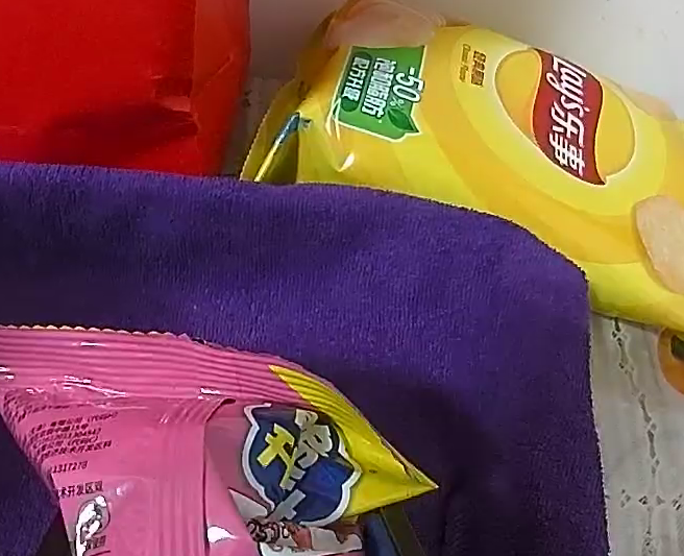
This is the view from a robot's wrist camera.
what depth is point <120, 539> at
(Unit: cm)
=> 8.6 centimetres
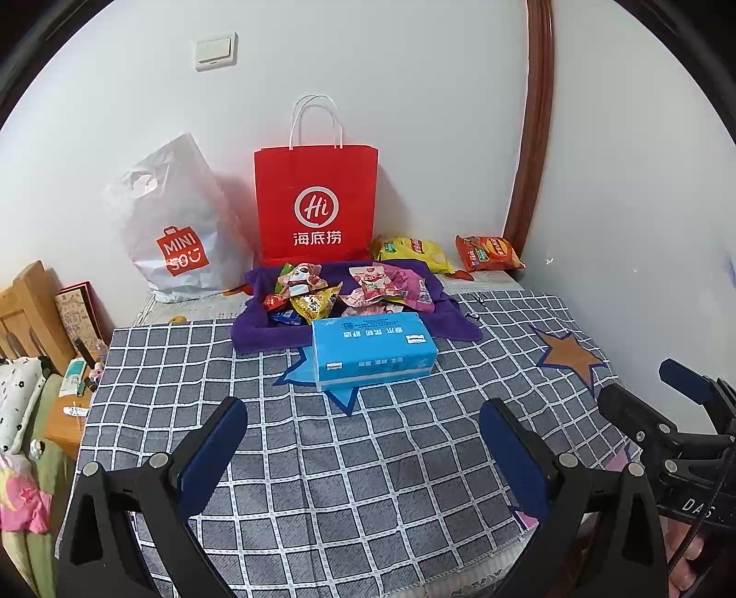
what depth is point <261, 516> at
(Unit: cm)
=> 21.6 centimetres
